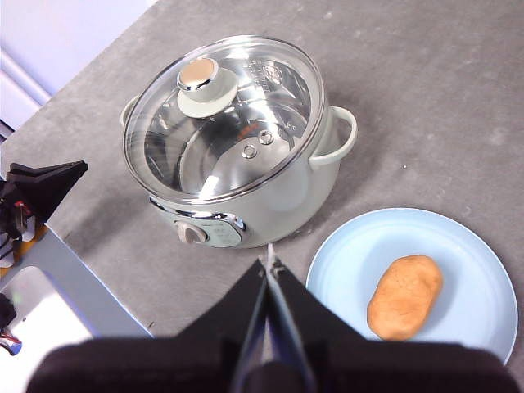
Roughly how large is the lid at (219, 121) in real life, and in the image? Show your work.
Real size: about 23.3 cm
Opposite edges: (134, 174), (313, 64)
Size in the image = sqrt((313 - 134)^2 + (174 - 64)^2) = 210 px
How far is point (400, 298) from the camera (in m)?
0.341
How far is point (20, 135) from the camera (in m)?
0.740
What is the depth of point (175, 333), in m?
0.445
